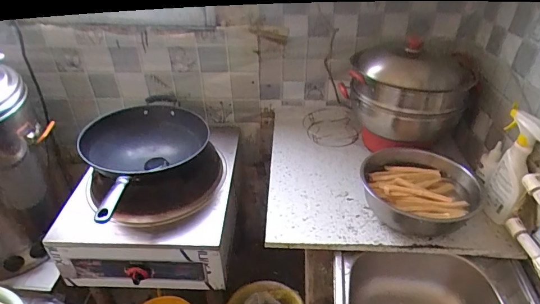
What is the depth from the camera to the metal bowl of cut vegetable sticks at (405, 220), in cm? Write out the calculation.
Edge pixels: (363, 191), (484, 191)
True span across the view: about 29.9 cm
Span in pixels = 484 - 363 = 121 px
Focal length: about 380 px
Depth = focal length * true span / span in pixels = 380 * 29.9 / 121 = 93.9 cm
